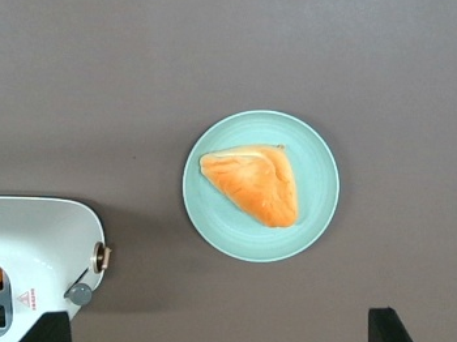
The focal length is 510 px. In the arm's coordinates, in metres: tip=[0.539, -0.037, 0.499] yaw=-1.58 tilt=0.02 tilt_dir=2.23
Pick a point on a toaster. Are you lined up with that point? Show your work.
Toaster: at (46, 243)
Spot straight below the gripper: (257, 119)
Error right in the image ≈ -0.227 m
Error up in the image ≈ -0.114 m
Image right, in the arm's axes = (cos(yaw), sin(yaw)) = (cos(-1.58), sin(-1.58)) = (-0.009, -1.000)
Image up, in the arm's axes = (-sin(yaw), cos(yaw)) = (1.000, -0.009)
Move = error right * image right + error up * image up = -0.227 * (-0.009, -1.000) + (-0.114) * (1.000, -0.009) = (-0.112, 0.228) m
New position = tip + move = (0.539, -0.037) + (-0.112, 0.228) = (0.427, 0.191) m
Length of the move = sqrt((-0.112)^2 + 0.228^2) = 0.254 m
Lined up (within 0.02 m)? 0.254 >= 0.02, so no
